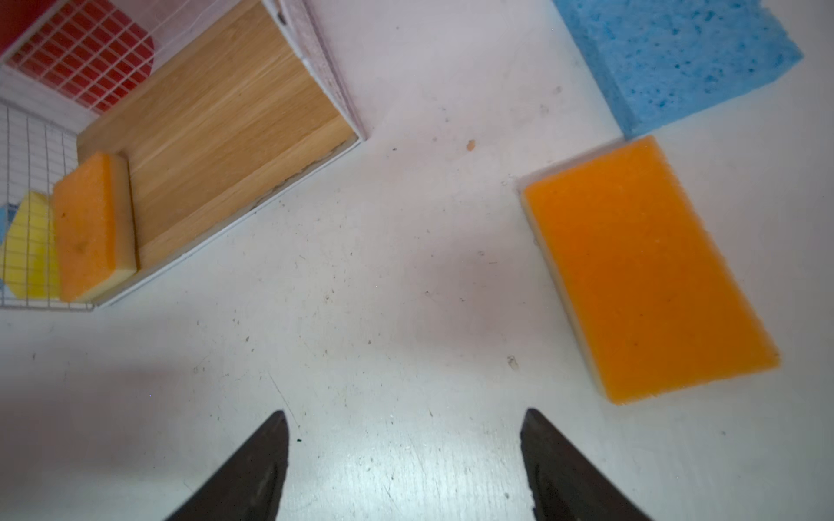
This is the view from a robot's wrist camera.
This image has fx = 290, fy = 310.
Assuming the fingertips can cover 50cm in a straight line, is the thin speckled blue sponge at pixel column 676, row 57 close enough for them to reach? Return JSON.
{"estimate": true}
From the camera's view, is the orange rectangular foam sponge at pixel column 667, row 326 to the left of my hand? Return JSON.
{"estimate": false}
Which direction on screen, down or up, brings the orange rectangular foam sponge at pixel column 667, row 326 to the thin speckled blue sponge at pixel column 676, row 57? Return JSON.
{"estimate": "up"}
